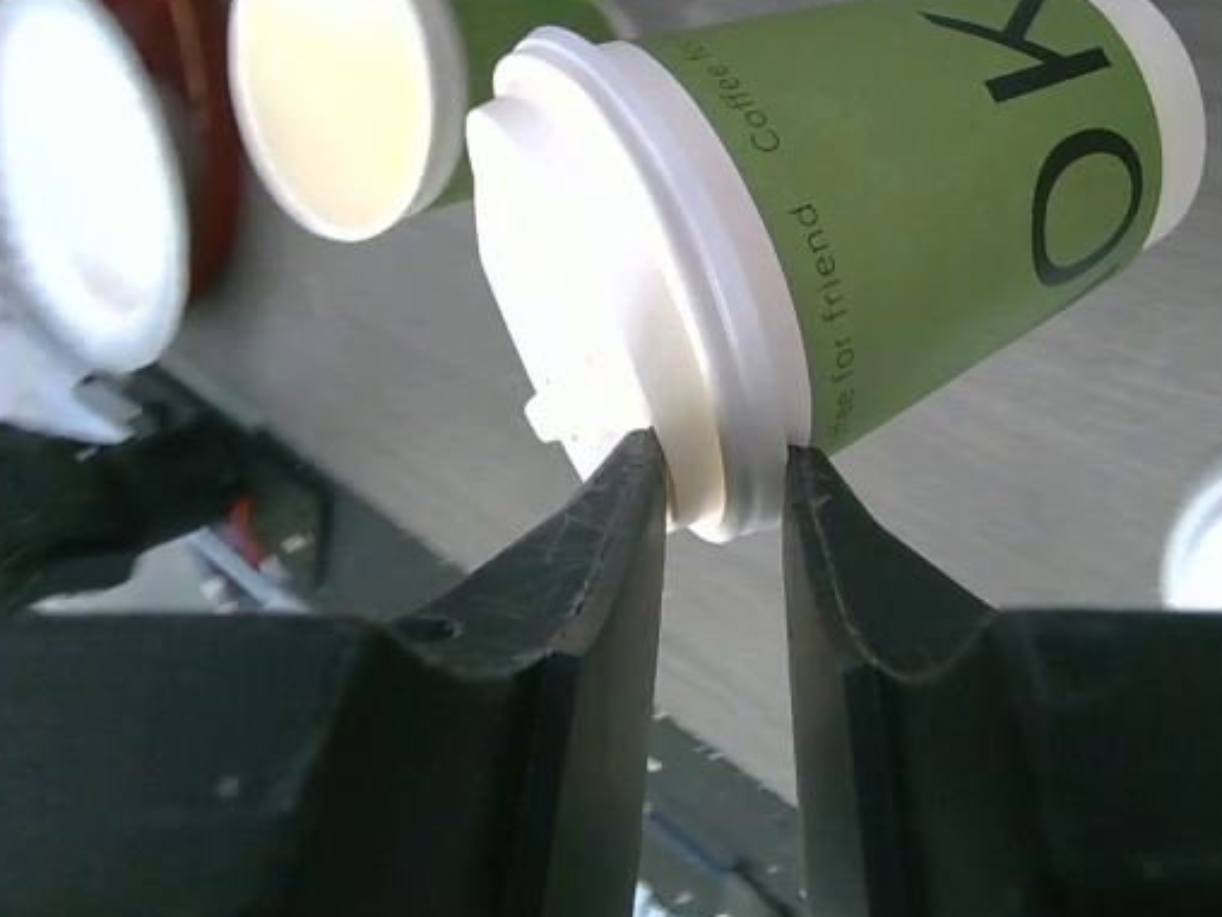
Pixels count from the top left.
The cup located at (756,229) is how far from the camera?
(A) 0.126 meters (B) 0.223 meters
Answer: (A)
How wide is the cup located at (756,229) where the fingers would close on it?
(A) 0.070 meters (B) 0.043 meters
Answer: (A)
Find the distance between the white lid located at (82,181) and the camera.
(A) 0.964 meters (B) 0.537 meters (C) 1.729 meters (D) 0.300 meters
Answer: (B)
How far is the cup located at (756,229) located from the white lid located at (82,181)?
(A) 0.168 meters (B) 0.567 meters (C) 0.308 meters (D) 0.091 meters
Answer: (B)
What does the cup located at (756,229) measure lengthwise?
(A) 0.038 meters (B) 0.136 meters (C) 0.258 meters (D) 0.072 meters
Answer: (B)
